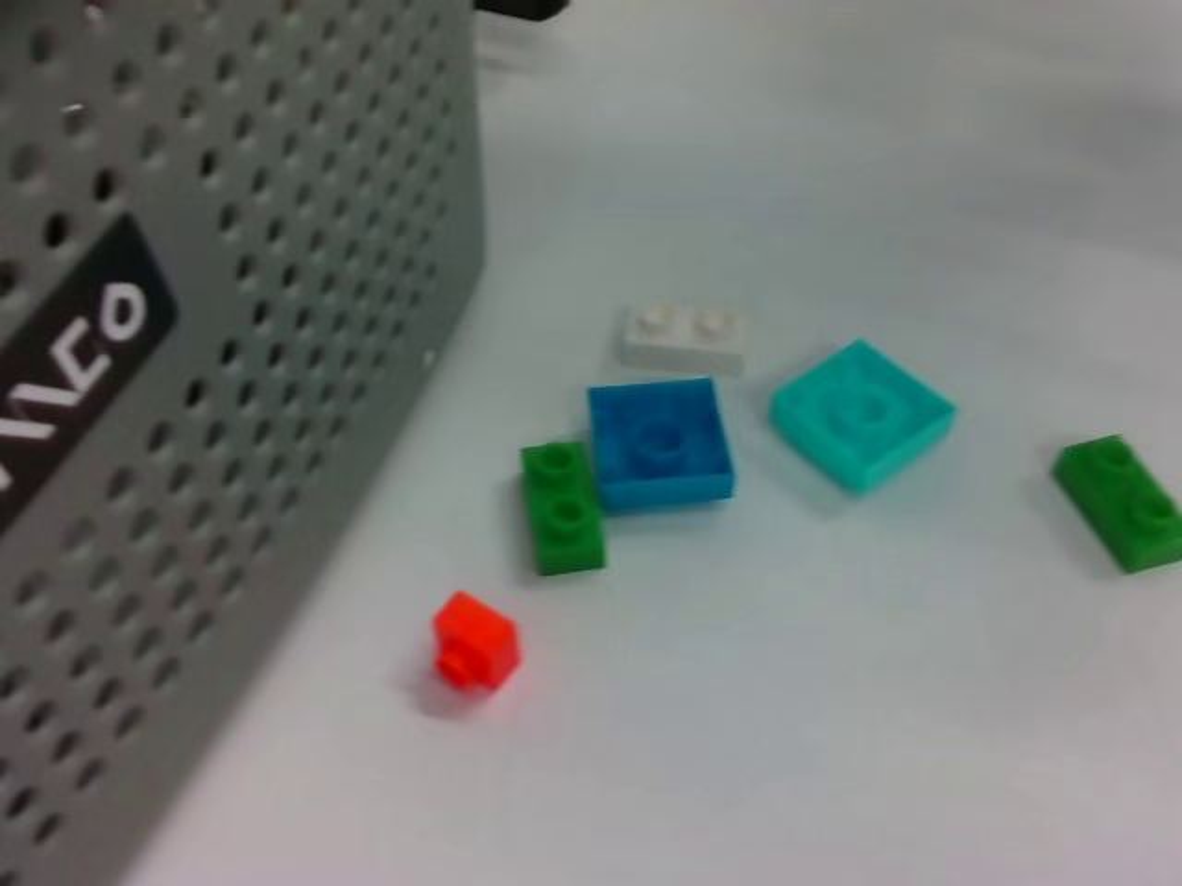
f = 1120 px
[request] narrower than 2in, the blue block? (yes/no)
[reply] Yes
